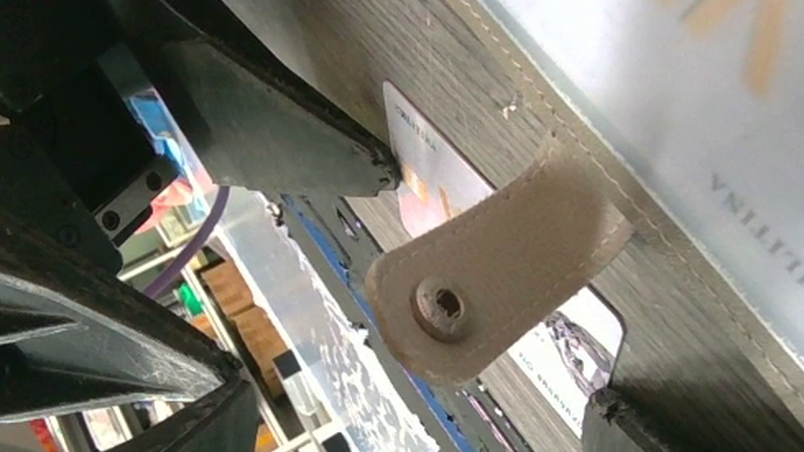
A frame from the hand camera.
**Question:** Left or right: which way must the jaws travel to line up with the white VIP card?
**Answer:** Right.

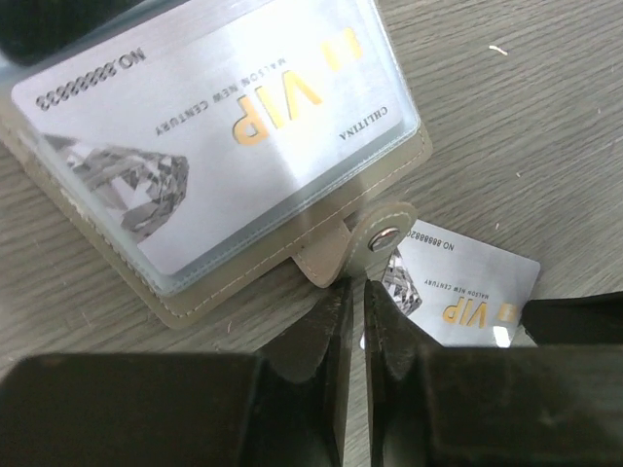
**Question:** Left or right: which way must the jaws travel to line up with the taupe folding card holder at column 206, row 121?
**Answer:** Left.

